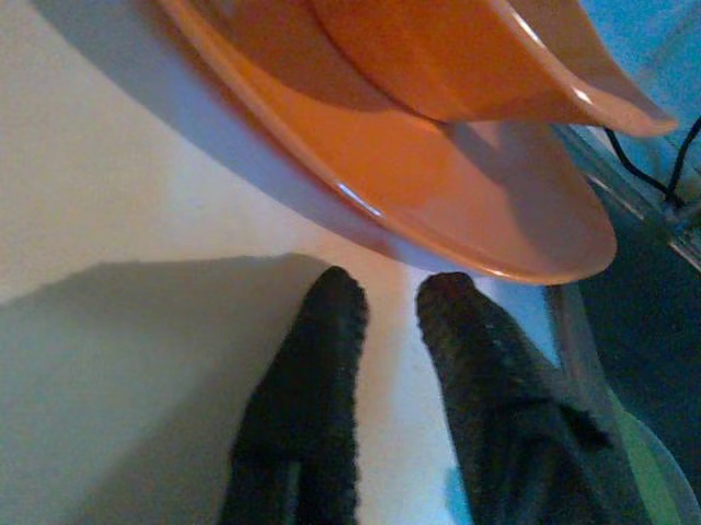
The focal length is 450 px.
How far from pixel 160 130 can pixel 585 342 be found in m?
0.17

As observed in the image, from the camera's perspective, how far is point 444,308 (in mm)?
87

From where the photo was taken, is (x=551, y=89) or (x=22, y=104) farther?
(x=551, y=89)

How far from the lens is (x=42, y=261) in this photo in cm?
7.4

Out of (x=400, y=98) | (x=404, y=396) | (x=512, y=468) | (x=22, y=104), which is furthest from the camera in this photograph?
(x=400, y=98)

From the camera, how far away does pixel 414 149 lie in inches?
5.91

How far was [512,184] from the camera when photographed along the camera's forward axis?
0.18 m

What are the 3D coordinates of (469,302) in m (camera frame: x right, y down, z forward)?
(0.021, 0.007, 0.083)

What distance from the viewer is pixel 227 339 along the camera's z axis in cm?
8.8

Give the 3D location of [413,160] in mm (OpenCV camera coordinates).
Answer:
(19, -34, 146)

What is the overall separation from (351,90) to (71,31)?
0.07 meters

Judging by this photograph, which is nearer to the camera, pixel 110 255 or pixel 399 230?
pixel 110 255

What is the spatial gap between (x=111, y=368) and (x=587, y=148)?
36.5 centimetres

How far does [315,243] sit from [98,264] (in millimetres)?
48

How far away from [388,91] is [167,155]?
0.08m

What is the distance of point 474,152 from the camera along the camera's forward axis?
0.584 feet

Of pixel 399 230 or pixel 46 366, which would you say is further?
pixel 399 230

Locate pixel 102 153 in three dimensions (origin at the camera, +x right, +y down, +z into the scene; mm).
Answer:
(-50, -22, 87)

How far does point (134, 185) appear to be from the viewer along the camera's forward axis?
0.290ft

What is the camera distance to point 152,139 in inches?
3.73

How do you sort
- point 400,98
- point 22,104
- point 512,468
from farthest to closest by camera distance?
point 400,98
point 22,104
point 512,468

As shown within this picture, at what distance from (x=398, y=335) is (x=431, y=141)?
0.08 metres

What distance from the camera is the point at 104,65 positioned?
9.5cm
